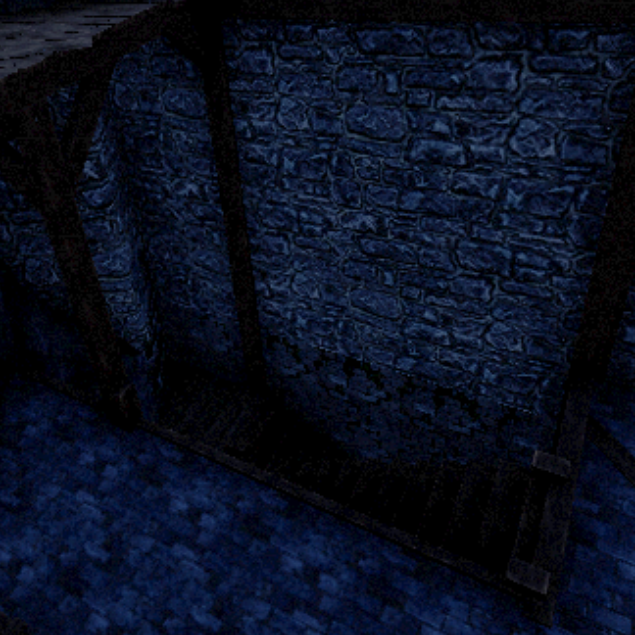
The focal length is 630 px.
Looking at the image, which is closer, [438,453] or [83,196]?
[83,196]

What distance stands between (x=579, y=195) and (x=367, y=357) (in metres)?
4.35

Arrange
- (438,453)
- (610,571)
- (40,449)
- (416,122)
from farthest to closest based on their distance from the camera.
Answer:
(438,453), (40,449), (416,122), (610,571)

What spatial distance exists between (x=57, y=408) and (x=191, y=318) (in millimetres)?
3836

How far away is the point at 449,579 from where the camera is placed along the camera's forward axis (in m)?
7.20

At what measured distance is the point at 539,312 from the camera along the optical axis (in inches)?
351

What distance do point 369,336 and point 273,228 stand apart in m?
2.32

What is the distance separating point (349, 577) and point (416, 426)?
14.7 feet

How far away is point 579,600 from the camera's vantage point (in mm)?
7088

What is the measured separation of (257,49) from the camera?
7.97 m

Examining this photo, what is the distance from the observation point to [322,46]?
7612 mm

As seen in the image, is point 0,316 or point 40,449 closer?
point 40,449

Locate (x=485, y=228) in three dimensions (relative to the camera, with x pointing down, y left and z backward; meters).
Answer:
(-1.19, -2.06, -8.42)

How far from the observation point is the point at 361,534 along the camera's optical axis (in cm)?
755

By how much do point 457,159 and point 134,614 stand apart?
6.32m

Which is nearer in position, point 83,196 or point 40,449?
point 40,449

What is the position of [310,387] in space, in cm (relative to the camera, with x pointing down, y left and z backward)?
(121, 21, -1197)

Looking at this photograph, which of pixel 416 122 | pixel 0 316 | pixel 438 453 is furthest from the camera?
pixel 438 453

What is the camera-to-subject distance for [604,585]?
7207 mm

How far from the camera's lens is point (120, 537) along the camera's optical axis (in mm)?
7451

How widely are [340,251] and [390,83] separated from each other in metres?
2.80

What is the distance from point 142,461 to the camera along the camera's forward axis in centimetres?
823

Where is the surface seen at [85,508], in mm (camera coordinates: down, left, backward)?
(2321, 2880, -7722)
